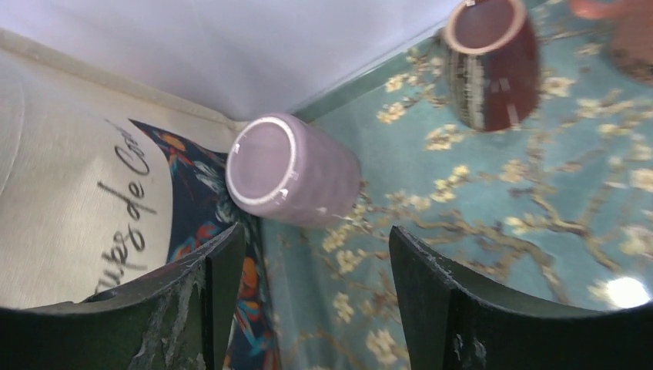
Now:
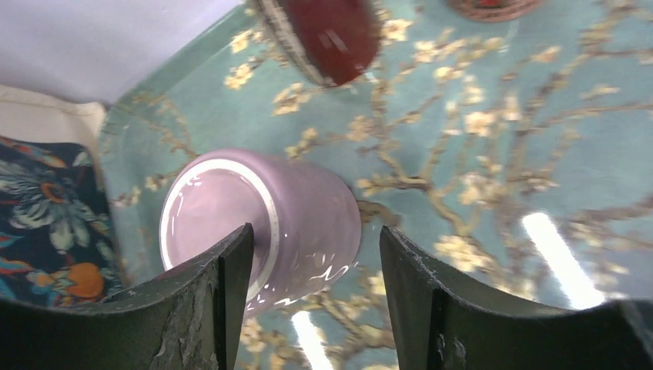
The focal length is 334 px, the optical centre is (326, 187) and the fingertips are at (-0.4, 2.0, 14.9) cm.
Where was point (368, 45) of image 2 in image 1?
[531, 97]
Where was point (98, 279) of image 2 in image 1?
[255, 273]
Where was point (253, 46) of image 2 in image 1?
[408, 88]
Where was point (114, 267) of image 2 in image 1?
[260, 266]
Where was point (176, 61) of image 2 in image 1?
[333, 94]
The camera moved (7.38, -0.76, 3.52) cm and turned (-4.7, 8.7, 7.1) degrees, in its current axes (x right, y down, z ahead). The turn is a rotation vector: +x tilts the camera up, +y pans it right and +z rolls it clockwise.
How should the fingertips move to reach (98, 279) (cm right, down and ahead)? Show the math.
Same point in image 1: (255, 273)
Lens distortion: small
Without the rotation = (255, 273) rotated by (4.7, -8.7, -7.1) degrees = (212, 259)
Shift in x = 212 - 98 = 114 px
Pixels from centre = 212 - 326 = -114 px
Depth = (focal length · move right - pixels from centre · move ahead) / shift = (334 · 7.38 - (-114) · 3.52) / 114 = (2464.92 - (-401.28)) / 114 = 2866.2 / 114 = 25.1 cm
Right of the camera ≈ -17.3 cm
Down from the camera ≈ 7.0 cm
Offset = (right, down, depth) - fingertips = (-17.3, 7.0, 25.1) - (-0.4, 2.0, 14.9) = (-16.9, 5.0, 10.2) cm
Would the fingertips close on that exact spot? no
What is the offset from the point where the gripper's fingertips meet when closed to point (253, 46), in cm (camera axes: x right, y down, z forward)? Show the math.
Same point in image 1: (408, 88)
Lens distortion: small
Without the rotation = (408, 88) rotated by (4.7, -8.7, -7.1) degrees = (343, 54)
Shift in x = 343 - 253 = 90 px
Pixels from centre = 343 - 326 = 17 px
Depth = (focal length · move right - pixels from centre · move ahead) / shift = (334 · 7.38 - 17 · 3.52) / 90 = (2464.92 - 59.84) / 90 = 2405.08 / 90 = 26.7 cm
Right of the camera = (x - centre x) · depth / focal length = (253 - 326) · 26.7 / 334 = -5.8 cm
Down from the camera = (y - centre y) · depth / focal length = (46 - 187) · 26.7 / 334 = -11.3 cm
Offset = (right, down, depth) - fingertips = (-5.8, -11.3, 26.7) - (-0.4, 2.0, 14.9) = (-5.4, -13.3, 11.8) cm
Would the fingertips close on that exact spot? no
